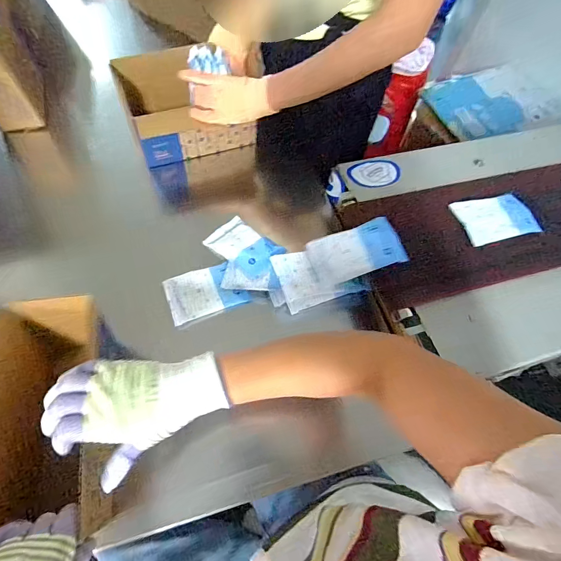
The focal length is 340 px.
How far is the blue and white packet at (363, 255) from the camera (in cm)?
54.6
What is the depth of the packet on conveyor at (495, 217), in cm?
59.4
